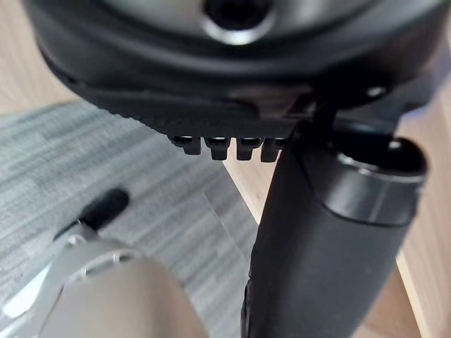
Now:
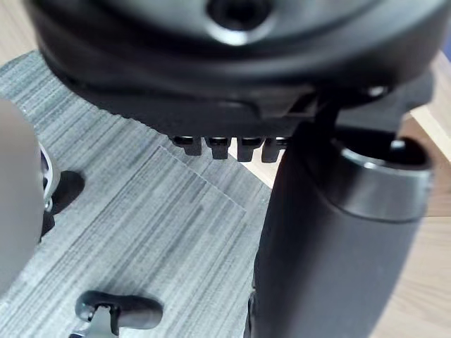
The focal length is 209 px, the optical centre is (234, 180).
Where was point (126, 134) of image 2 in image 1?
[180, 177]
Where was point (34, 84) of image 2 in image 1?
hidden
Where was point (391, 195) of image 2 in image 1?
moved
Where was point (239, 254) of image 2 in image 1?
[230, 297]
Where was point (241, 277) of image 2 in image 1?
[225, 316]
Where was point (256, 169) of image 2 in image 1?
hidden
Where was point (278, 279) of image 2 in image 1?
on the gripper
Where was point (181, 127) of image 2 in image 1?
on the gripper
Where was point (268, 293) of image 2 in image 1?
on the gripper
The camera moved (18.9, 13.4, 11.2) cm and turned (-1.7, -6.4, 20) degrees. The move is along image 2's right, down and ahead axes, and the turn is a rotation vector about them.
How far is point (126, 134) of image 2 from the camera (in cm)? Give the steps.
Same point in image 1: (180, 177)
Lens distortion: small
With the camera's turn undone = (180, 177) rotated by (1.7, 6.4, -20) degrees = (205, 185)
Shift in x = 205 - 126 = 79 px
Pixels from centre = 205 - 234 = -29 px
Depth = (focal length * move right - pixels from centre * move ahead) / shift = (209 * 18.9 - (-29) * 11.2) / 79 = (3950.1 - (-324.8)) / 79 = 4274.9 / 79 = 54.1 cm
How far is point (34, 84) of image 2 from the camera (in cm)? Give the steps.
Same point in image 1: hidden, so can't triangulate
Estimated depth ≈ 48.0 cm
